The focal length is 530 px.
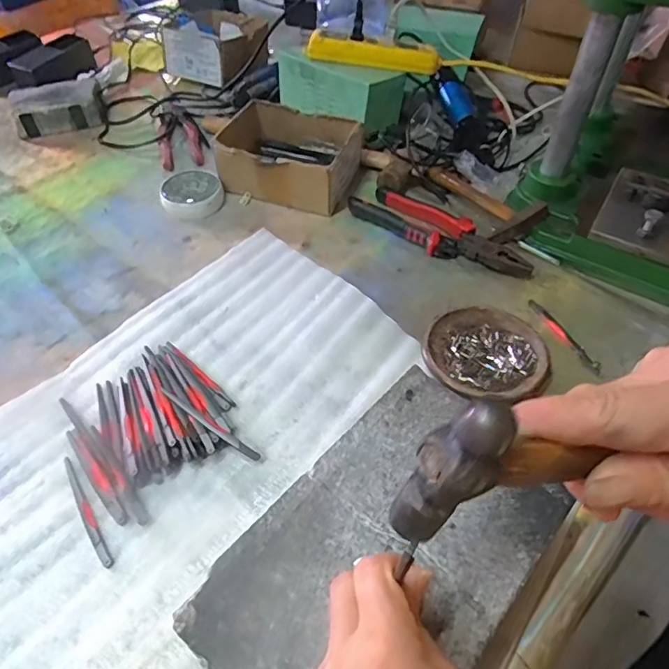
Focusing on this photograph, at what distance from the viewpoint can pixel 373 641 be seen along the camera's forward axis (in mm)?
225

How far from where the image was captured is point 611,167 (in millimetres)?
723

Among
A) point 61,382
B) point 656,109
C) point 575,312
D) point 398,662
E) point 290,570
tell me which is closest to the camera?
point 398,662

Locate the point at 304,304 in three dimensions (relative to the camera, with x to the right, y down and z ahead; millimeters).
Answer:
(-32, -32, 553)

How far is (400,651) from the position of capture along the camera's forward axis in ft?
0.729

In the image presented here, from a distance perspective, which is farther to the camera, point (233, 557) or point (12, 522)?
point (12, 522)

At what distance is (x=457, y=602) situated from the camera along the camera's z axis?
1.056 feet

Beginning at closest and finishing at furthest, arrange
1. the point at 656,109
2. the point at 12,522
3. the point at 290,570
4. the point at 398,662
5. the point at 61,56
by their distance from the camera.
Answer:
the point at 398,662 < the point at 290,570 < the point at 12,522 < the point at 656,109 < the point at 61,56

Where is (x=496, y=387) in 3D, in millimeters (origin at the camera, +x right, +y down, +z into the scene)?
(145, 48, 474)

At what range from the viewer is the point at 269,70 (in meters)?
0.844

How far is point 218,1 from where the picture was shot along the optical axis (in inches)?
43.02

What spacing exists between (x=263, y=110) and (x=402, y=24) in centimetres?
27.3

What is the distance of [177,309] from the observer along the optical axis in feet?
1.810

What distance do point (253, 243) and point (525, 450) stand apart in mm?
495

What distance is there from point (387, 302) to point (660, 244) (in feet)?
0.979

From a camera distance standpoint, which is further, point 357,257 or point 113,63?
point 113,63

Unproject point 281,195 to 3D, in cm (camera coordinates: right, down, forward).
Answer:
(-6.6, -17.4, 66.6)

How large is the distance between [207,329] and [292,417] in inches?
5.43

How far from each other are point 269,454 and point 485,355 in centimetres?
22.4

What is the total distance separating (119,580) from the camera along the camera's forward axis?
0.380m

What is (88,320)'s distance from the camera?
1.789 ft

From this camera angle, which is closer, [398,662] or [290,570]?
[398,662]

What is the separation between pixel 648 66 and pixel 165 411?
3.031ft
